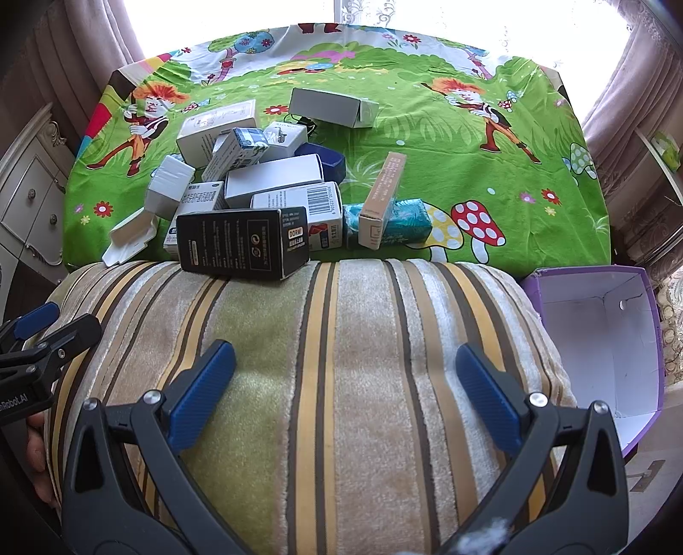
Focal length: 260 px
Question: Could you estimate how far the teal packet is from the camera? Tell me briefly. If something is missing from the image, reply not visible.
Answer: Roughly 0.202 metres from the viewpoint.

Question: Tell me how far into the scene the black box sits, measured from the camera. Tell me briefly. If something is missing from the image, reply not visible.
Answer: Somewhere near 0.139 metres.

